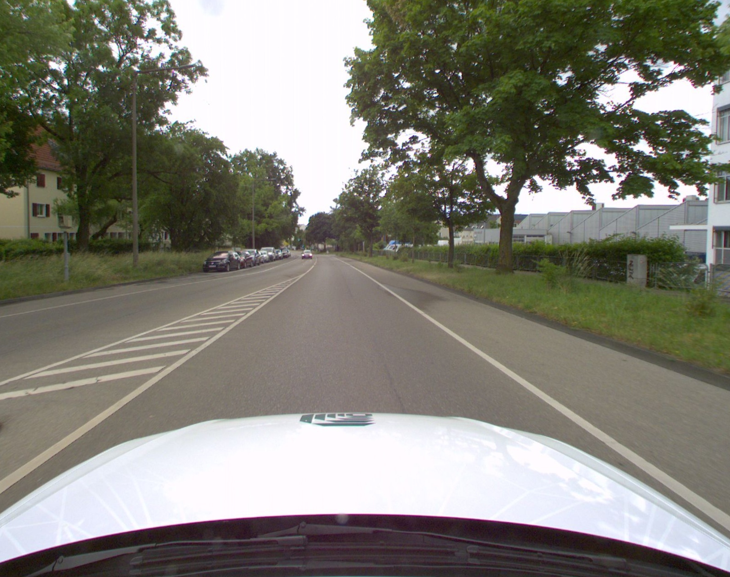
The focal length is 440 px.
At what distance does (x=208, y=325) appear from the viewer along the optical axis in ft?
30.0

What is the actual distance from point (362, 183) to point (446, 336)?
49.1m

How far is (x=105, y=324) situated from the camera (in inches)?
376

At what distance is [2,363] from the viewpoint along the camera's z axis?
20.1 feet

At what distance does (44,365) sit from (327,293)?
9.62 m

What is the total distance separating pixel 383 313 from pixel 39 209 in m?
45.2

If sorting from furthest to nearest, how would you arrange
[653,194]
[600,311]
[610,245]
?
[610,245], [653,194], [600,311]

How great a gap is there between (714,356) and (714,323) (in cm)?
182

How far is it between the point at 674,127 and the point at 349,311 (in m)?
11.1

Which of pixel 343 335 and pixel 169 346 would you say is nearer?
pixel 169 346

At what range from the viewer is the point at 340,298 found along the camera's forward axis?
13807mm

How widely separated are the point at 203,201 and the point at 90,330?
32.6 metres

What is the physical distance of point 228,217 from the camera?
136 ft

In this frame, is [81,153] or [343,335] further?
[81,153]

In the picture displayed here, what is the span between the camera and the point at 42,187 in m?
40.6

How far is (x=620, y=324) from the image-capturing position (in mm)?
7734

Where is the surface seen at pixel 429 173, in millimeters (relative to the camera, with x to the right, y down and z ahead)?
(3457, -6283, 24295)

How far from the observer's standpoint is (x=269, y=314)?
34.8 feet

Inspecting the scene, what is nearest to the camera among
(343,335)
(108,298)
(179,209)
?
(343,335)

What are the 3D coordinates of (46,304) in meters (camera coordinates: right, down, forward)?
(-9.80, 0.50, 12.98)

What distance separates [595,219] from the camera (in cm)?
7763

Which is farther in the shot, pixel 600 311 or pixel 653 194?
pixel 653 194

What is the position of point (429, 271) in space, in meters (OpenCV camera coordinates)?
(3.26, -0.93, 23.59)
